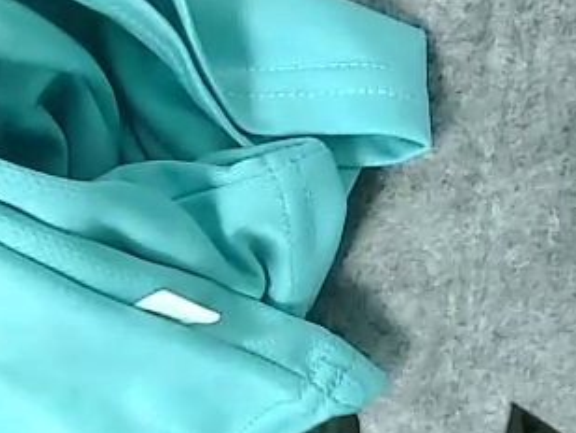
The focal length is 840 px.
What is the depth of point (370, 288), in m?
0.23
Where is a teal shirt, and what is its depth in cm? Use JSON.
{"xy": [81, 118], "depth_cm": 19.8}
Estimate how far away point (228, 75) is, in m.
0.20
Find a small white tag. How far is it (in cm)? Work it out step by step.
Location: (163, 303)
Edges: (146, 296), (217, 320)
Apparent span = √((217 - 146)² + (320 - 296)²) = 75 px
Actual span ≈ 1.6 cm
Depth = focal length · actual span / apparent span = 840 · 1.6 / 75 = 17.9 cm
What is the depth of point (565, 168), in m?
0.22
